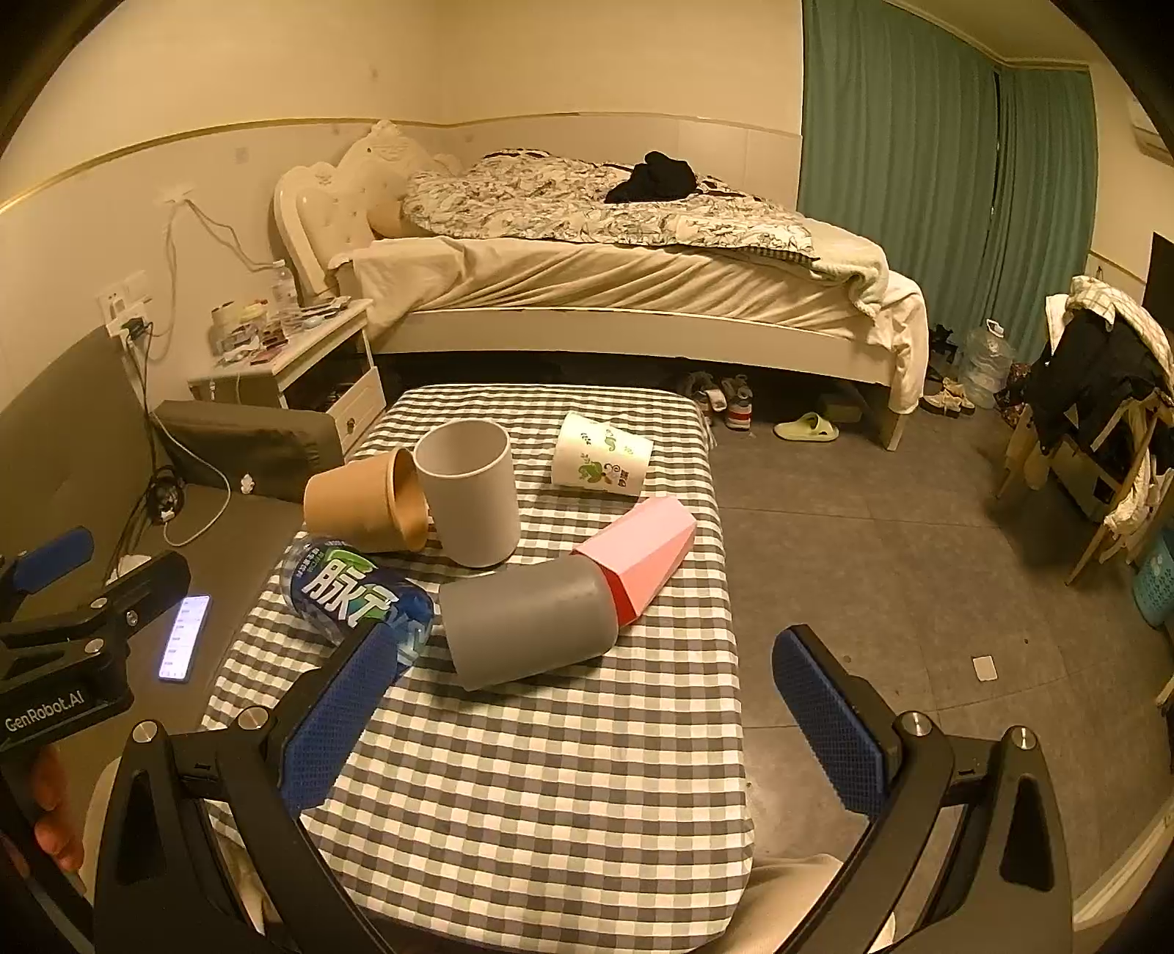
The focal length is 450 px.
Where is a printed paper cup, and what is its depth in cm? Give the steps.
Location: (602, 456)
Edge pixels: (555, 448), (647, 471)
Apparent size = √((647 - 555)² + (471 - 448)²) = 95 px
Actual size ≈ 8.2 cm
Depth = focal length × actual size / apparent size = 450 × 8.2 / 95 = 38.8 cm
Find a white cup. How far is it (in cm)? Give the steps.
Location: (469, 503)
Edge pixels: (429, 507), (515, 480)
Apparent size = √((515 - 429)² + (507 - 480)²) = 90 px
Actual size ≈ 6.6 cm
Depth = focal length × actual size / apparent size = 450 × 6.6 / 90 = 33.0 cm
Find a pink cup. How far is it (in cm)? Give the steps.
Location: (646, 557)
Edge pixels: (620, 518), (665, 582)
Apparent size = √((665 - 620)² + (582 - 518)²) = 78 px
Actual size ≈ 5.5 cm
Depth = focal length × actual size / apparent size = 450 × 5.5 / 78 = 31.7 cm
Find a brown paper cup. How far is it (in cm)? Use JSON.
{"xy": [366, 509], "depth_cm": 31.5}
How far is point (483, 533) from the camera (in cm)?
32.9
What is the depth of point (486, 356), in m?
1.640
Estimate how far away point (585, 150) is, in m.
2.040
